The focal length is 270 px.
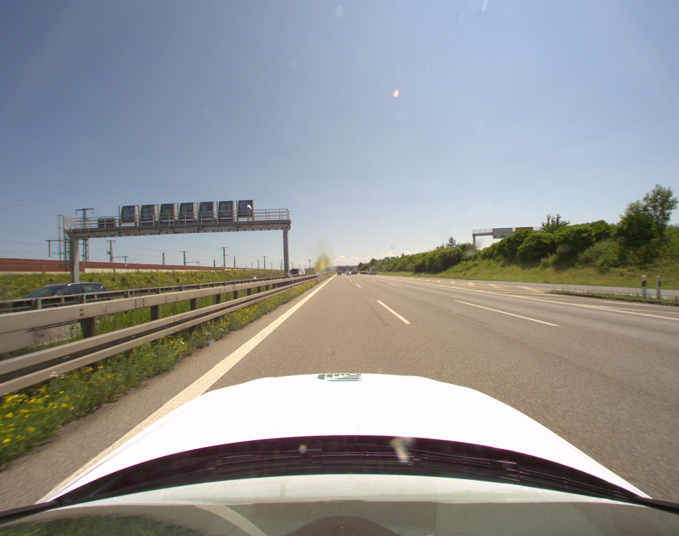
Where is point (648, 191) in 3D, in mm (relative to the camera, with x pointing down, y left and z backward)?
(-7042, -28890, -25944)

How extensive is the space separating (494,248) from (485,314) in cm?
4805

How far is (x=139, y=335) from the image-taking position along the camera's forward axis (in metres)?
4.17

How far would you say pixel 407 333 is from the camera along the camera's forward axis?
642 cm

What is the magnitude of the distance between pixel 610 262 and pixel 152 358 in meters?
36.7

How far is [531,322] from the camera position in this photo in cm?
746

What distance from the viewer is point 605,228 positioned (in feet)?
103

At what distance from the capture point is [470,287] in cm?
2219

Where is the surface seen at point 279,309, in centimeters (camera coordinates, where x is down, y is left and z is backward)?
(164, 242, -1085)

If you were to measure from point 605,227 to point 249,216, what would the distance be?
39112mm

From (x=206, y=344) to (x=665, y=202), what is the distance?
124ft

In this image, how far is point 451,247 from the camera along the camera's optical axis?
62501 millimetres

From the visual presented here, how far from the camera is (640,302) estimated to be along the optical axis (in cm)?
1099

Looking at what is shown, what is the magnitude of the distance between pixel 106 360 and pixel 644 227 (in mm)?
39698

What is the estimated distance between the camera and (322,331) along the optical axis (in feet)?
22.3

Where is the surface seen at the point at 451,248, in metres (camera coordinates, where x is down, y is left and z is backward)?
(-4.27, -24.88, -61.21)

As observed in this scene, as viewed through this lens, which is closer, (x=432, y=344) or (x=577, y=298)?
(x=432, y=344)

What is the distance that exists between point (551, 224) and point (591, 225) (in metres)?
7.05

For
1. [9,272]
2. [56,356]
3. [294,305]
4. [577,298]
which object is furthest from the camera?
[9,272]

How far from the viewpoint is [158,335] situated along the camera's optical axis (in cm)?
456

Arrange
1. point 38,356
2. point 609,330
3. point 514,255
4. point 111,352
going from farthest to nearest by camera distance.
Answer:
1. point 514,255
2. point 609,330
3. point 111,352
4. point 38,356

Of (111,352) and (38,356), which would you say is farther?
(111,352)

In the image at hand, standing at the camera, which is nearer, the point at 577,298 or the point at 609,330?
the point at 609,330
